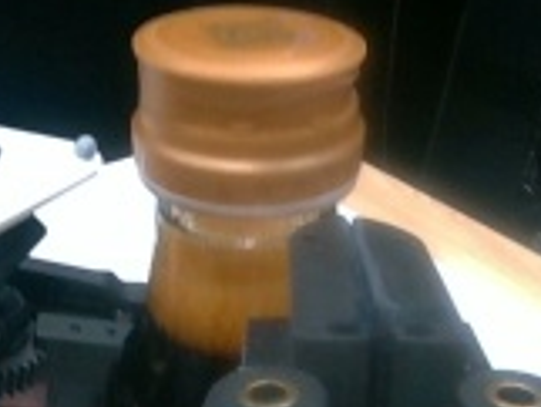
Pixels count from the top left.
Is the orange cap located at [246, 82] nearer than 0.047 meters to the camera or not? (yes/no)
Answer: No.
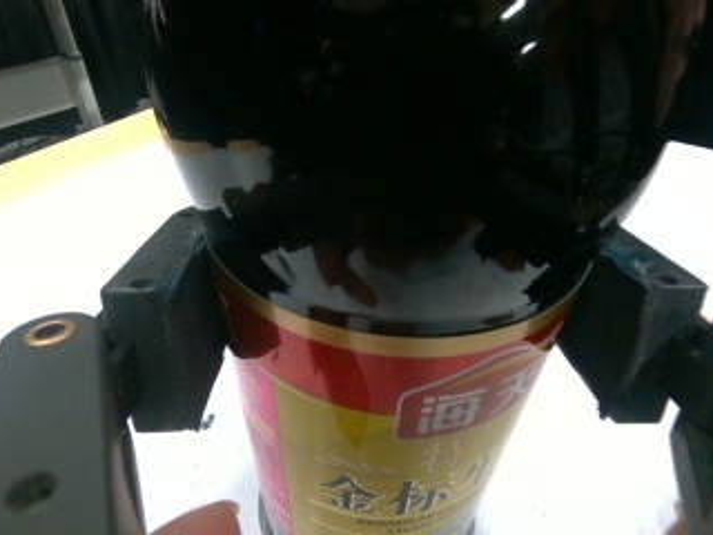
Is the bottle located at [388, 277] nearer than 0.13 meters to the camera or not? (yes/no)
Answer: Yes.
